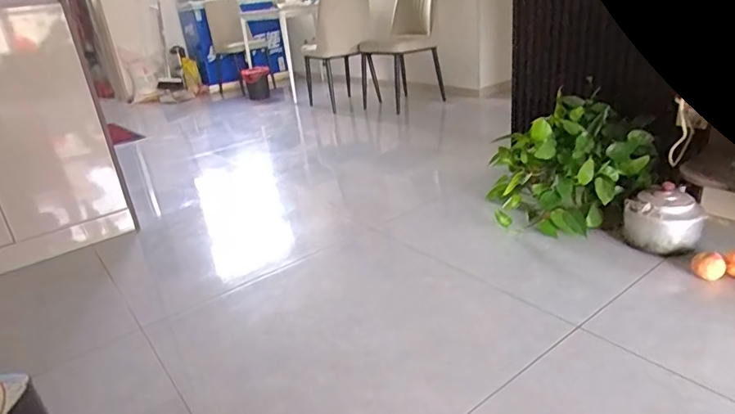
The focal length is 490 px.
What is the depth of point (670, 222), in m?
1.33
